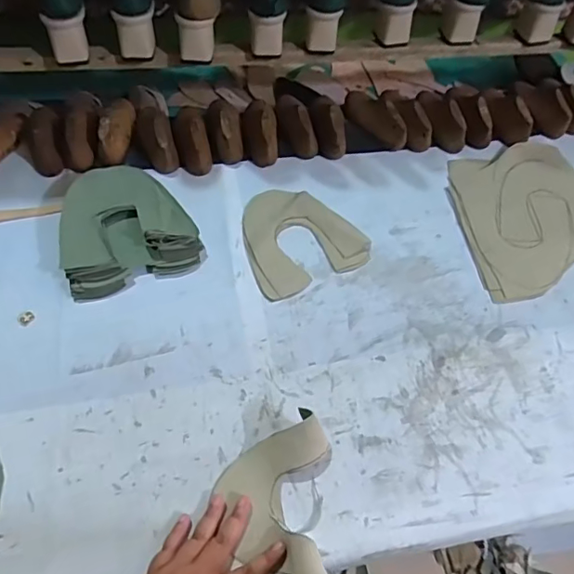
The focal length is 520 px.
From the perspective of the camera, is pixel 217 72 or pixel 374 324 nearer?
pixel 374 324

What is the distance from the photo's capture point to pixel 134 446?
568 millimetres

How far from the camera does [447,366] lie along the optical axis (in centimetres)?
64.1

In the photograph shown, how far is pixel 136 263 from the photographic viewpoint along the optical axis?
68.9cm

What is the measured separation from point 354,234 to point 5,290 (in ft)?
1.532

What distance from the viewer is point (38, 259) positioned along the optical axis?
2.299ft

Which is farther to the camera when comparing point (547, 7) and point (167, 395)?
point (547, 7)

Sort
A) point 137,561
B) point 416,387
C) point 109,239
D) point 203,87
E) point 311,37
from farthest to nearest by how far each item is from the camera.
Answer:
point 203,87 → point 311,37 → point 109,239 → point 416,387 → point 137,561

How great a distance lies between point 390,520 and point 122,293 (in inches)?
16.43

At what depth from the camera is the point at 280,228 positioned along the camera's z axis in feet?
2.437

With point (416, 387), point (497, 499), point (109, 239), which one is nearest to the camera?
point (497, 499)

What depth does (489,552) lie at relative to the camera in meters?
1.185

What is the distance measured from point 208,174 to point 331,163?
193 mm

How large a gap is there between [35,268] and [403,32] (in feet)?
2.093

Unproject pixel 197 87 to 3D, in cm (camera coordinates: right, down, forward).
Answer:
(-18.7, -41.6, 109.5)

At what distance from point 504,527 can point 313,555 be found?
0.690ft

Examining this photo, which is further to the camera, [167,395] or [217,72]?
[217,72]

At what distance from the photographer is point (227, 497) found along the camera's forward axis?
54.2cm

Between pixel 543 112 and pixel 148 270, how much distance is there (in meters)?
0.711

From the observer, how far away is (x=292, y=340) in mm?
652

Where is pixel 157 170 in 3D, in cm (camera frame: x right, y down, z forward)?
(-19.6, -17.6, 79.3)

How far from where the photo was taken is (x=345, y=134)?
32.70 inches

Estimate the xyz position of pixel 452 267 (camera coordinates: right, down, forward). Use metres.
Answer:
(0.230, -0.026, 0.729)
